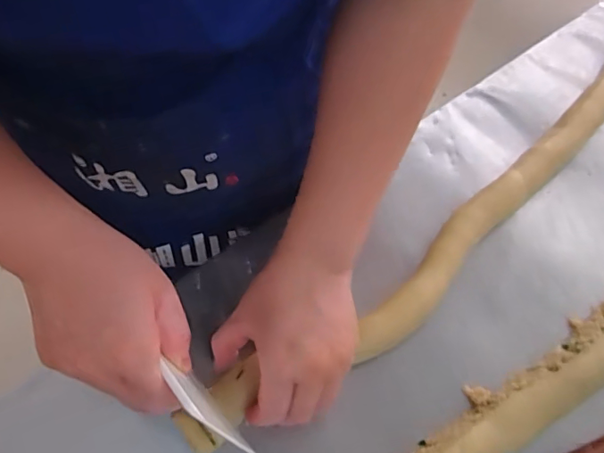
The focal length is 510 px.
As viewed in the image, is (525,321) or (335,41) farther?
(525,321)

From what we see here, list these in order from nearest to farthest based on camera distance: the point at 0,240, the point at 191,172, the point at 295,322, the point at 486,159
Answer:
the point at 0,240, the point at 295,322, the point at 191,172, the point at 486,159

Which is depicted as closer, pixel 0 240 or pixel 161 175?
pixel 0 240

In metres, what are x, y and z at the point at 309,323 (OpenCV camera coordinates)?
(0.005, 0.067, 0.350)

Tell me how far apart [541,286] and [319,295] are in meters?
0.233

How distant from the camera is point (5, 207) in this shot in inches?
11.32

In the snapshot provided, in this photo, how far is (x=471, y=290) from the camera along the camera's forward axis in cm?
46.6

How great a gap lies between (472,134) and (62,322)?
44.3 centimetres

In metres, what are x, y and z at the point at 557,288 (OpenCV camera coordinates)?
(0.230, 0.057, 0.461)

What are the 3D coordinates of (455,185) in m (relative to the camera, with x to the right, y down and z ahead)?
(0.156, -0.041, 0.521)

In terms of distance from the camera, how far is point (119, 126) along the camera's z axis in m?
0.357

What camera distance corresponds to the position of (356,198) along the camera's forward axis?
1.162 ft

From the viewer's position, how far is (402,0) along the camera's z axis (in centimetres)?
31.9

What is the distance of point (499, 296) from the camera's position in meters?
0.461

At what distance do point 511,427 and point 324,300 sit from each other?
6.53 inches

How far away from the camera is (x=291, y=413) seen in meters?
0.361

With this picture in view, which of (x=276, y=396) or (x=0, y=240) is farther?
(x=276, y=396)

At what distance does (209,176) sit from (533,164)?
31.0 centimetres

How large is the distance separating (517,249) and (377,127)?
223 mm

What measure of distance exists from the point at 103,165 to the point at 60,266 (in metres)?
0.133

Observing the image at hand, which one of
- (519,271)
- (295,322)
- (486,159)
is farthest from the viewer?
(486,159)

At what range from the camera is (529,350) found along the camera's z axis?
43.5cm

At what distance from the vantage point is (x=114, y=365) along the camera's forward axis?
0.284m
